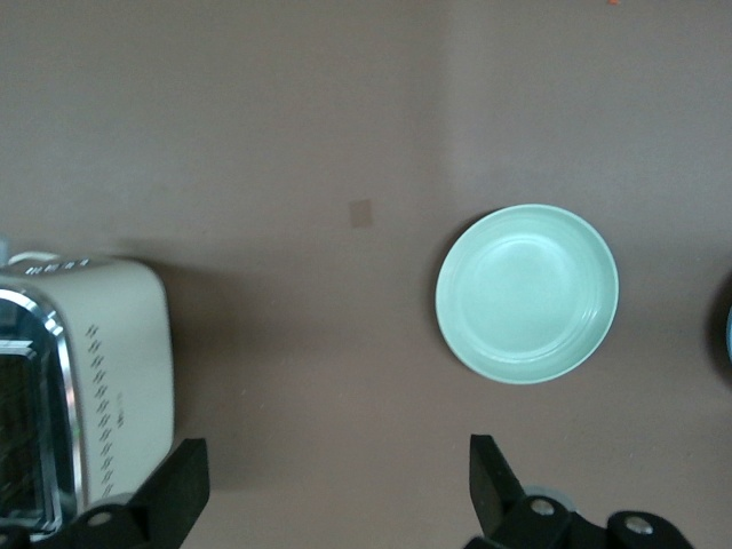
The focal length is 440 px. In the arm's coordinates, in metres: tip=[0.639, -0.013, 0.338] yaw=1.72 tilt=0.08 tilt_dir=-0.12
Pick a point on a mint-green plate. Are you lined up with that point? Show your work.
Mint-green plate: at (527, 296)
Spot straight below the gripper: (367, 283)
Offset right in the picture ≈ 0.180 m
Offset up in the picture ≈ -0.017 m
Picture right, in the arm's axes = (cos(yaw), sin(yaw)) = (cos(1.72), sin(1.72)) = (-0.149, 0.989)
Picture up, in the arm's axes = (-sin(yaw), cos(yaw)) = (-0.989, -0.149)
Move = offset right × picture right + offset up × picture up = 0.180 × (-0.149, 0.989) + (-0.017) × (-0.989, -0.149) = (-0.010, 0.181) m
Goal = tip + move = (0.639, -0.013) + (-0.010, 0.181) = (0.629, 0.168) m
Distance to move = √((-0.010)² + 0.181²) = 0.181 m
Lined up (within 0.02 m)? 0.181 ≥ 0.02, so no
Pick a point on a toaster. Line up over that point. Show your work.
Toaster: at (85, 331)
Spot straight below the gripper: (367, 283)
Offset right in the picture ≈ -0.224 m
Offset up in the picture ≈ -0.008 m
Picture right, in the arm's axes = (cos(yaw), sin(yaw)) = (cos(1.72), sin(1.72)) = (-0.149, 0.989)
Picture up, in the arm's axes = (-sin(yaw), cos(yaw)) = (-0.989, -0.149)
Move = offset right × picture right + offset up × picture up = -0.224 × (-0.149, 0.989) + (-0.008) × (-0.989, -0.149) = (0.041, -0.220) m
Goal = tip + move = (0.639, -0.013) + (0.041, -0.220) = (0.680, -0.233) m
Distance to move = √(0.041² + (-0.220)²) = 0.224 m
Lined up before moving (within 0.02 m)? 0.224 ≥ 0.02, so no
